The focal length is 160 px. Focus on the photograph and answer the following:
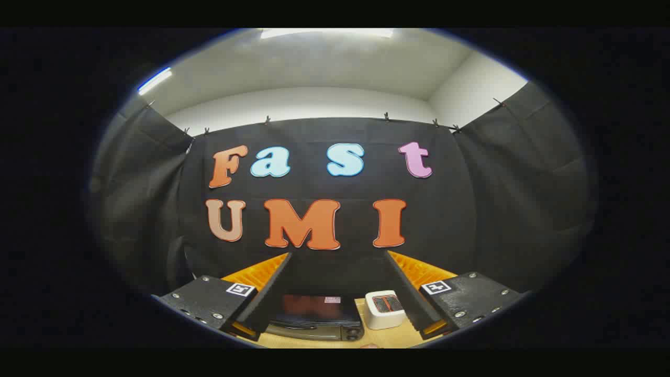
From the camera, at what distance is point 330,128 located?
0.805 m

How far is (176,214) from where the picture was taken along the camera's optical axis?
2.565ft

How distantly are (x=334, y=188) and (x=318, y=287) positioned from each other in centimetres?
47.9

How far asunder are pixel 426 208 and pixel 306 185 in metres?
0.631

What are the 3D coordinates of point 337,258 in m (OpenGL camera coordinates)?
(0.150, -0.353, -0.609)

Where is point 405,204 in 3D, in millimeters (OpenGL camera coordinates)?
(471, -123, -590)

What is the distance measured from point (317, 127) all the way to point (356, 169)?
312 millimetres

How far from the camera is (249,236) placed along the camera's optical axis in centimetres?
71.4

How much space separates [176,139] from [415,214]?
1634 millimetres

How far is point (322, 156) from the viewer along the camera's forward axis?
759 millimetres

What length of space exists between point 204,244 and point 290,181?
681 mm

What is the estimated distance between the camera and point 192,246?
28.83 inches

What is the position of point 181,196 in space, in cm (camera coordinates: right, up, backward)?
(-89.6, -13.0, -84.4)

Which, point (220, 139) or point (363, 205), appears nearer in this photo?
point (363, 205)

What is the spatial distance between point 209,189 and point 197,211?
0.178 m

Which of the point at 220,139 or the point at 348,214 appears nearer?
the point at 348,214

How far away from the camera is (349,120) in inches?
31.47

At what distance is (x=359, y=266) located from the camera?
1.872ft

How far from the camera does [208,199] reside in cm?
82.5

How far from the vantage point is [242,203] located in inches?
30.36
